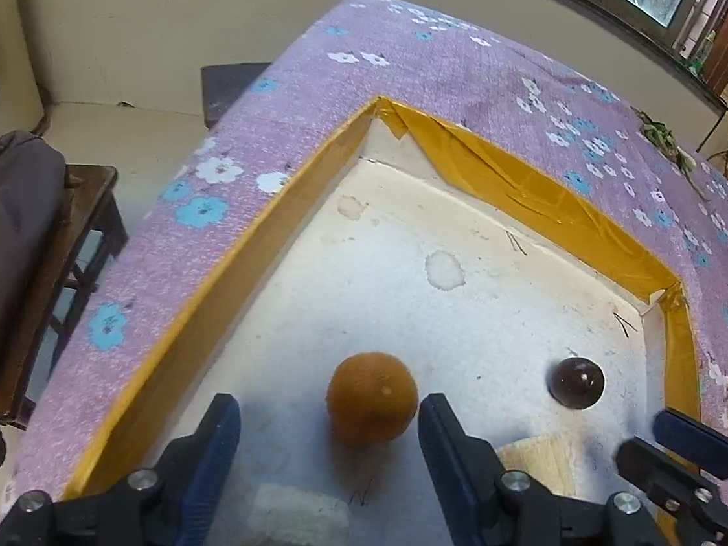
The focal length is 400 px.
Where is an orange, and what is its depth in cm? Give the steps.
Pixel: (371, 394)
Edges: (326, 403), (417, 391)
Apparent size = √((417 - 326)² + (403 - 391)²) = 92 px
Actual size ≈ 3.0 cm
Distance from the camera = focal length × actual size / apparent size = 400 × 3.0 / 92 = 13.0 cm
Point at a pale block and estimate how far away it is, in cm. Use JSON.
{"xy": [544, 456], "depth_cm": 11.5}
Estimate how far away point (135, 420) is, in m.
0.10
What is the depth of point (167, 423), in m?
0.12
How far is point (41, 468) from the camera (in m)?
0.11
